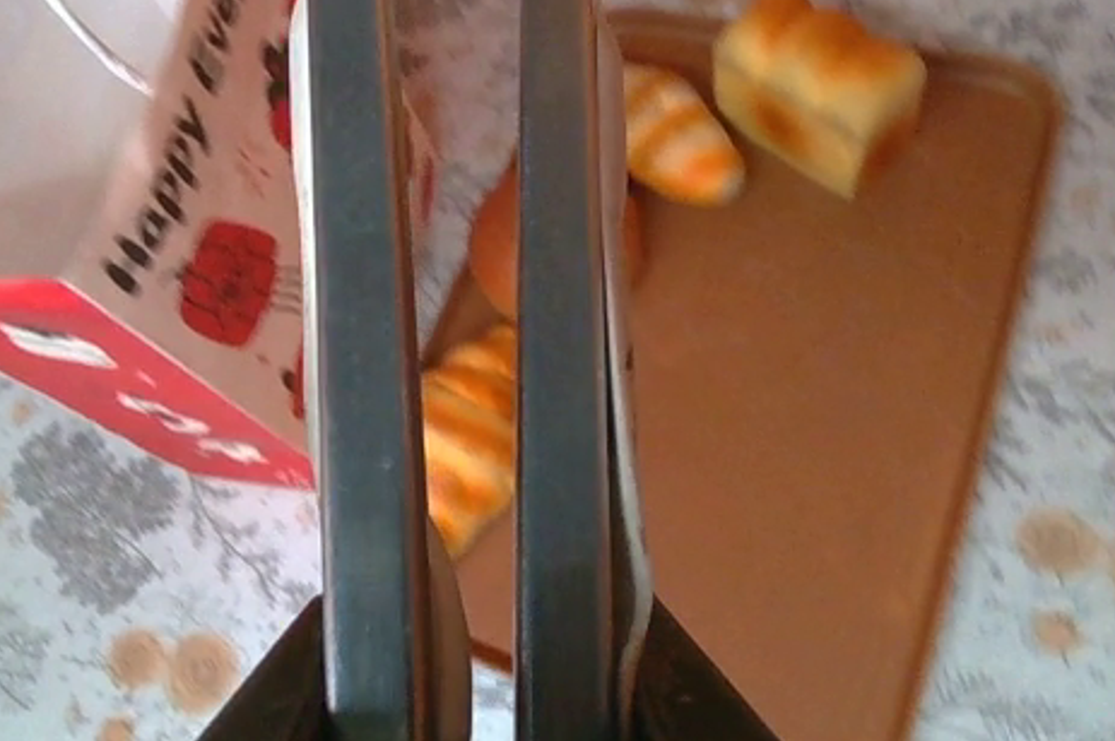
Compared with the pastry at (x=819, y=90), does the croissant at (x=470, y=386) have more room between it and the photo's top edge? yes
Horizontally speaking, is the croissant between the pastry and the right edge of the image? no
If the pastry and the round bun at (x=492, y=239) got mixed up and traded places, where would the round bun sit relative to the pastry afterward, right or left? right
